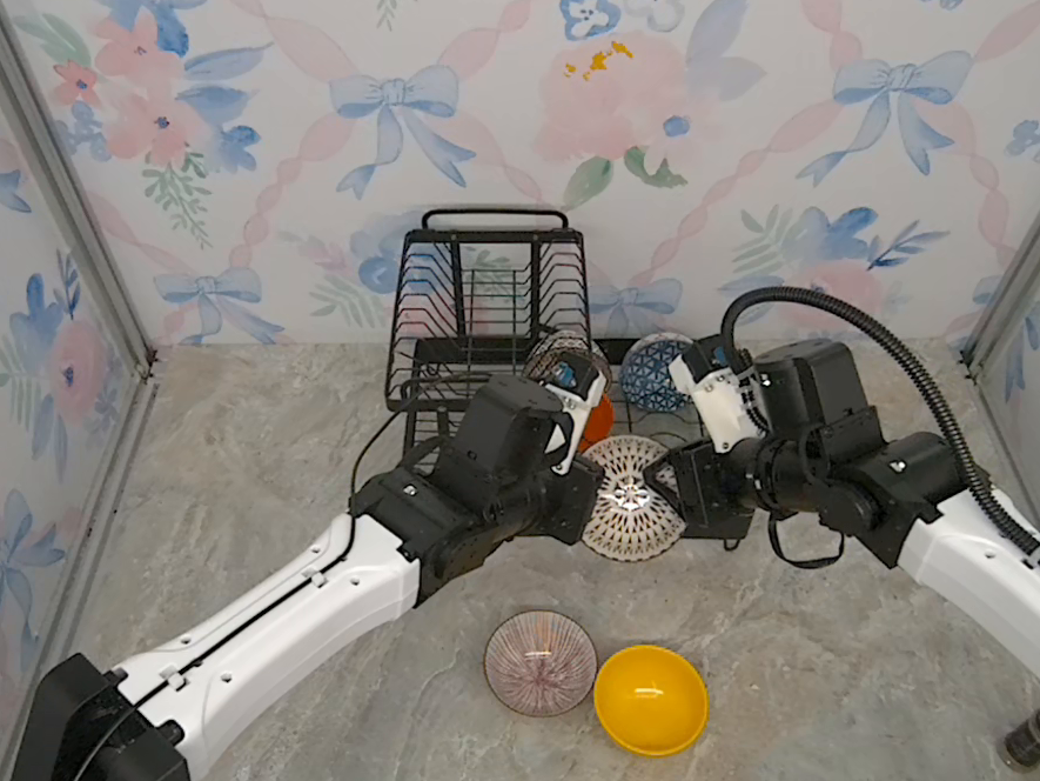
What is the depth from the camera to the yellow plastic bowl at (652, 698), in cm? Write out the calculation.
Real size ≈ 11.4 cm
Edge pixels: (594, 698), (709, 698)
Size in the image = 709 - 594 = 115 px
Focal length ≈ 880 px
Distance from the camera = focal length · real size / size in the image = 880 · 11.4 / 115 = 87.2 cm
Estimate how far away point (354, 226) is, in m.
1.106
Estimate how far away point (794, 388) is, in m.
0.616
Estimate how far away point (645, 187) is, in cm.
107.3
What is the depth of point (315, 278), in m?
1.171
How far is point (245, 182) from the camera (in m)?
1.057
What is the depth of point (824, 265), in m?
1.160
